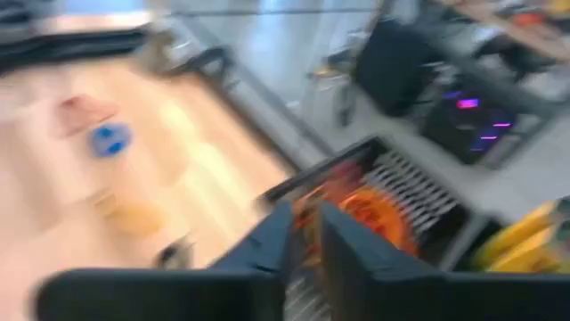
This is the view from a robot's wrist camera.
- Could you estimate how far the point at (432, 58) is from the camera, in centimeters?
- About 205.2 centimeters.
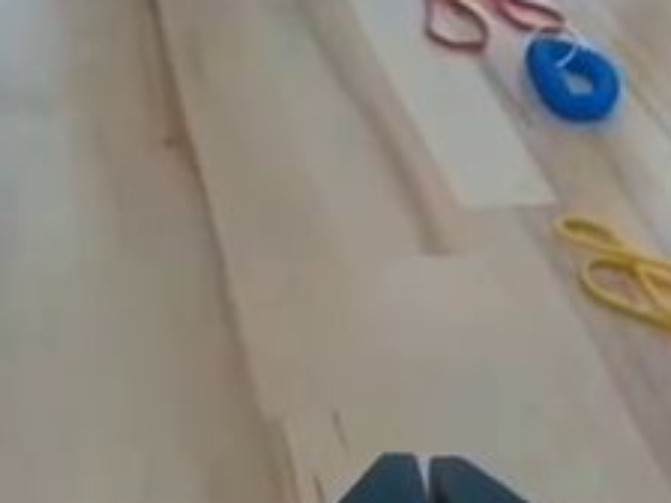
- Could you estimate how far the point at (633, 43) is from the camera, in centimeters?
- About 49.3 centimeters.
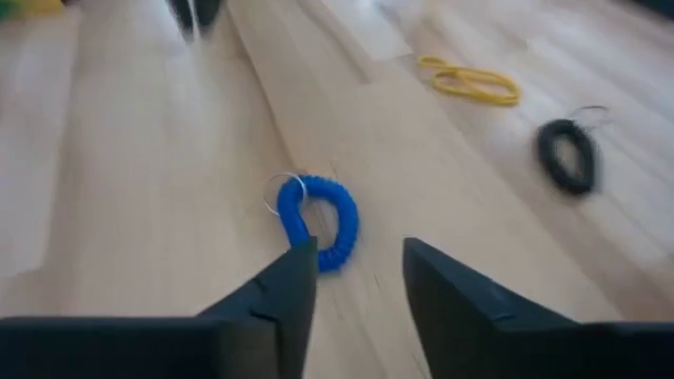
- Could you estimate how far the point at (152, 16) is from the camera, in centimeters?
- About 33.2 centimeters.
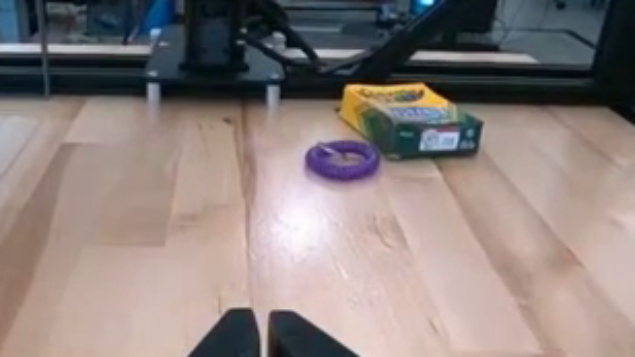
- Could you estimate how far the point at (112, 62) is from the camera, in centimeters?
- About 63.3 centimeters.
